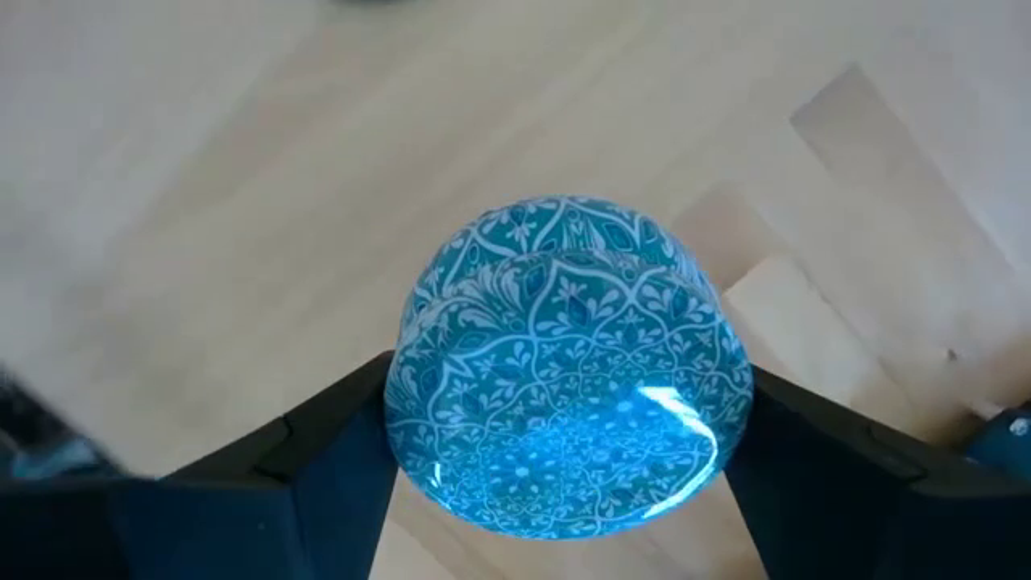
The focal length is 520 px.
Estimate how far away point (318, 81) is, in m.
0.159
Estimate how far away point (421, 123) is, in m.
0.161
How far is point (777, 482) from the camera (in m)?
0.080
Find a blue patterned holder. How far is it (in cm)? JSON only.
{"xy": [571, 358], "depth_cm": 7.9}
